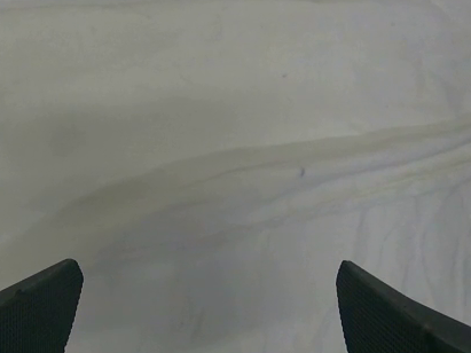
Q: Fingertips: closer than 5 centimetres to the white cloth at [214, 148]? True or false?
A: False
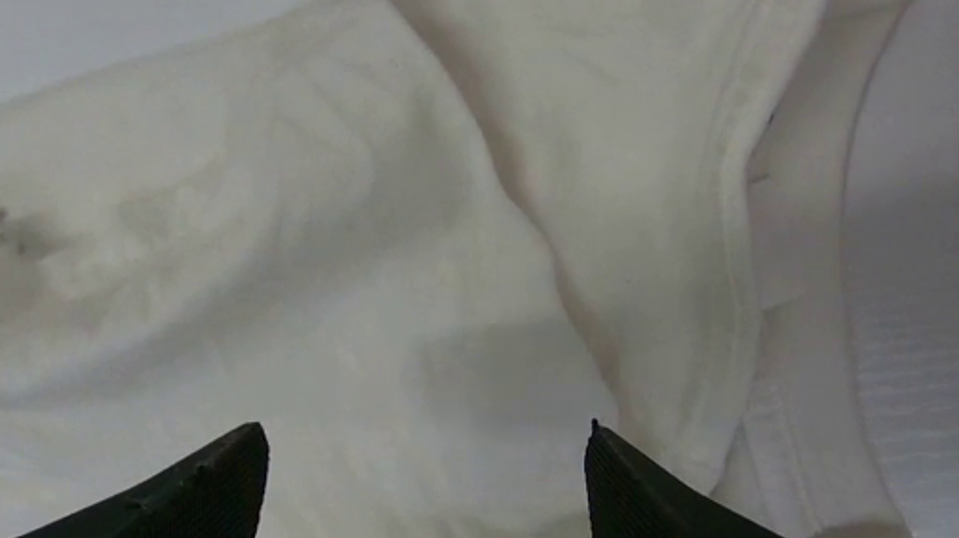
Q: Fingertips: closer than 10 centimetres to the white cloth at [417, 229]? True or false?
A: True
